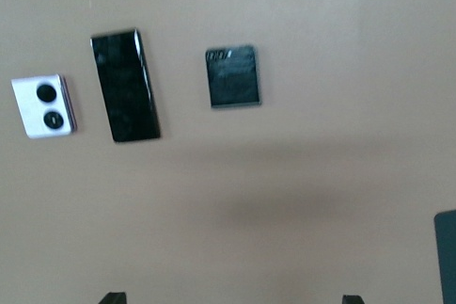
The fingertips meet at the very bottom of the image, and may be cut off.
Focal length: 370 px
jaw tip to the small black flip phone at (233, 77) distance: 39 centimeters.
planar end effector move to the long black slab at (125, 86): 18 centimeters to the left / 14 centimeters up.
the long black slab at (125, 86) forward offset from fingertips along the approach axis: 37 centimeters.
